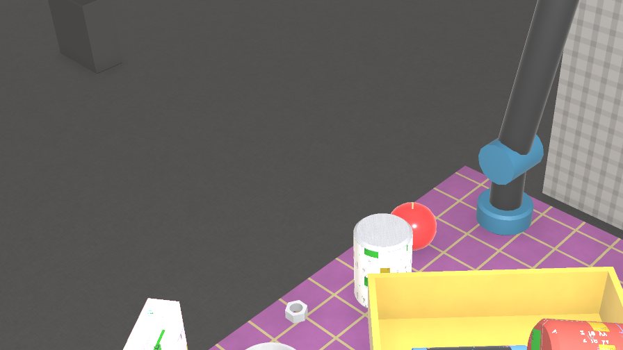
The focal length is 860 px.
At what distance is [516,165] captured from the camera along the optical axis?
114.4cm

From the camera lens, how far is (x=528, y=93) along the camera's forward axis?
1082 millimetres

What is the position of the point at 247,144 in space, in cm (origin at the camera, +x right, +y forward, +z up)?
(-22.3, 297.3, 10.5)

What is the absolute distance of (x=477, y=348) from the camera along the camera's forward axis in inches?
37.81

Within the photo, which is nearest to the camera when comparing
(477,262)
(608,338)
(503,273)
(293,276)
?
(608,338)

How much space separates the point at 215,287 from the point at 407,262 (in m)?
1.396

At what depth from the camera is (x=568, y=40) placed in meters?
2.363

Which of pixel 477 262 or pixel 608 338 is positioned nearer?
pixel 608 338

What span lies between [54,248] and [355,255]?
1702 mm

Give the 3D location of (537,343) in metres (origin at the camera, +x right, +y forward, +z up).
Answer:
(0.237, 0.900, -0.177)

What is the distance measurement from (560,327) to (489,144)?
34.8cm

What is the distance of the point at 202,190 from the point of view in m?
2.768

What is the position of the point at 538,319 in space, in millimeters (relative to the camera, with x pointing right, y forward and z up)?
(286, 1082, -182)

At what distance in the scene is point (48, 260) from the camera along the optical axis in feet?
8.261

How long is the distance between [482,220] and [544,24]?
0.323 m

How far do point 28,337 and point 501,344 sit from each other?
1583mm

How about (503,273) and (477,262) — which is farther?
(477,262)

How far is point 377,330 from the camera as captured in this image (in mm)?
978

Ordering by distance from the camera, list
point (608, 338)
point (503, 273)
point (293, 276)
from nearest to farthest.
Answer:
point (608, 338) → point (503, 273) → point (293, 276)

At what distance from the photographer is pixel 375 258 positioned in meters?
1.050

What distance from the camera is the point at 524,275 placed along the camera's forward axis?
1047 mm

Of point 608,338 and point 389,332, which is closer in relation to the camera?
point 608,338

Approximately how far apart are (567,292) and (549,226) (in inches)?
7.24
